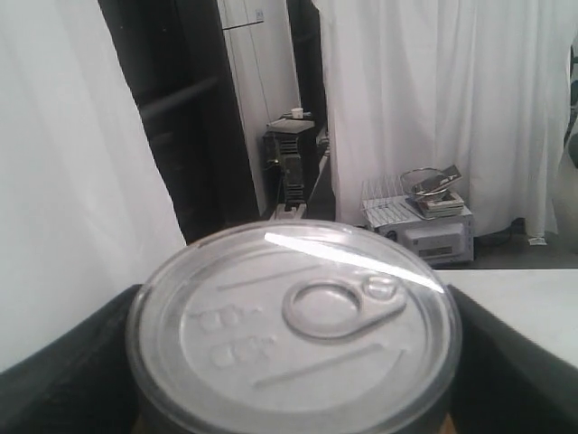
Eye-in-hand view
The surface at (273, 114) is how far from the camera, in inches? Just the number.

92.8

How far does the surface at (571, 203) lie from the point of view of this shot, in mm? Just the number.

1300

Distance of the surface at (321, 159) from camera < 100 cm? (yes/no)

No

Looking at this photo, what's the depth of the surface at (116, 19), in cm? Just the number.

173.6

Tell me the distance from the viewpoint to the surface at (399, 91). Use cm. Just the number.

183.8

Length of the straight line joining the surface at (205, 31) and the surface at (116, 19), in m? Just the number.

0.354

